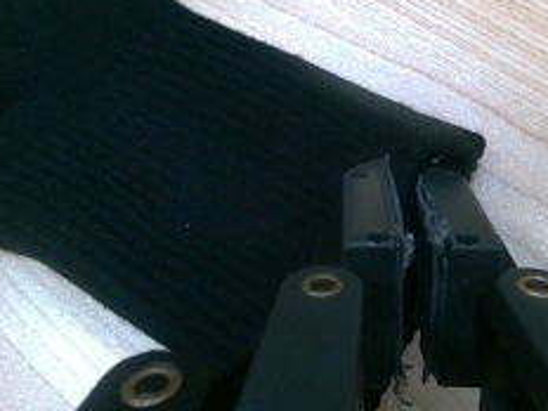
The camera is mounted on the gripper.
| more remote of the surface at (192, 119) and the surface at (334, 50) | surface at (334, 50) |
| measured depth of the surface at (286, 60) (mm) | 126 |
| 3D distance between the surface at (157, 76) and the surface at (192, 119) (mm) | 19 |
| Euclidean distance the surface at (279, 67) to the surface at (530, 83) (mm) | 66 |
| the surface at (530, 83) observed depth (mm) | 127 |
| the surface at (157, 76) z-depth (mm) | 130 |
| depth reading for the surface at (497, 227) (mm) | 116 |
